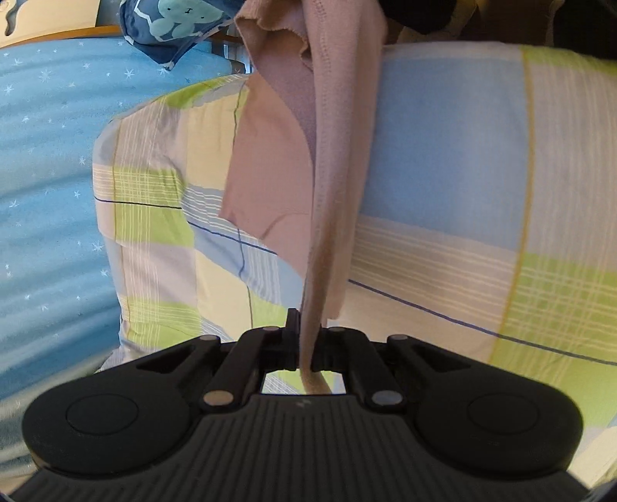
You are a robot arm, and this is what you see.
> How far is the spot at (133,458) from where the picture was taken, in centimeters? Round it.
The depth is 3cm.
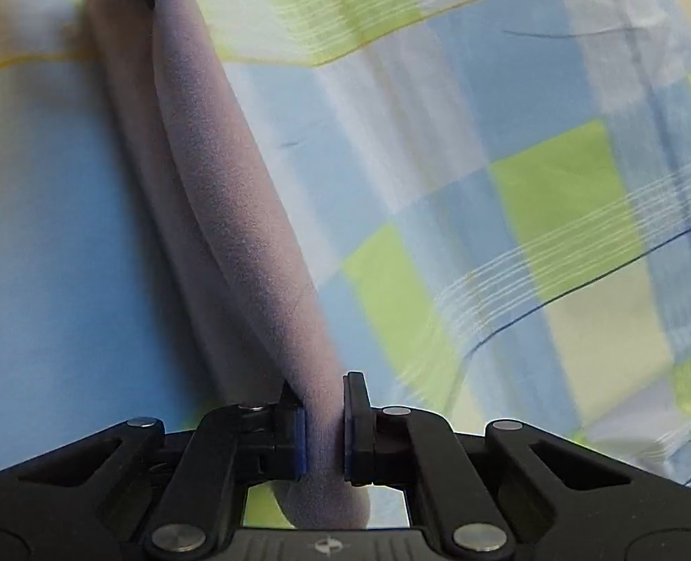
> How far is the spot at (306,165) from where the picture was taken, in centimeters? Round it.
The depth is 39cm.
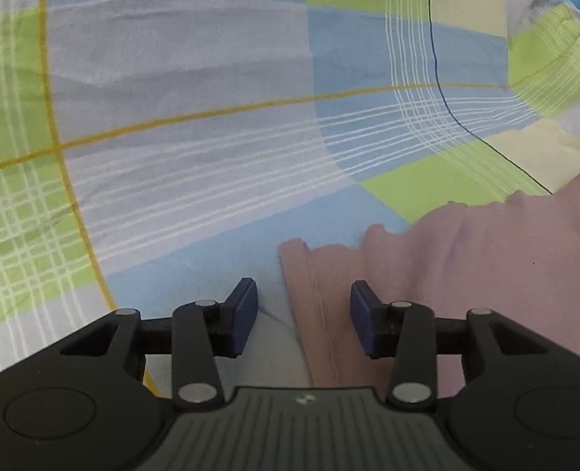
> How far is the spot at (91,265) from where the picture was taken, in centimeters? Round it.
The depth is 17cm.
